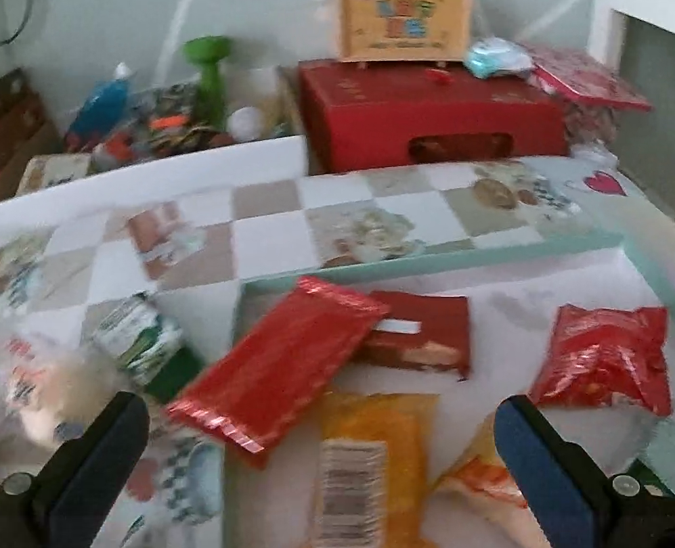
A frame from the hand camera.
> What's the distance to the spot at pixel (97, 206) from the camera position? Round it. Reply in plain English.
Seen from the camera, the spot at pixel (97, 206) lies at a depth of 37 centimetres.
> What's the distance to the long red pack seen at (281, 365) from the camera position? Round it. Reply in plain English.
Seen from the camera, the long red pack seen at (281, 365) lies at a depth of 20 centimetres.
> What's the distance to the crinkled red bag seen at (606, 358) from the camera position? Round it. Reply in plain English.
Seen from the camera, the crinkled red bag seen at (606, 358) lies at a depth of 18 centimetres.
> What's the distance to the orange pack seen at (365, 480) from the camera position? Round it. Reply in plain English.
Seen from the camera, the orange pack seen at (365, 480) lies at a depth of 14 centimetres.
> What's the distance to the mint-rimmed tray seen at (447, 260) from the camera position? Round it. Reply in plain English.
Seen from the camera, the mint-rimmed tray seen at (447, 260) lies at a depth of 27 centimetres.
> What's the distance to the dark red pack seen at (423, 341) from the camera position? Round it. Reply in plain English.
Seen from the camera, the dark red pack seen at (423, 341) lies at a depth of 22 centimetres.
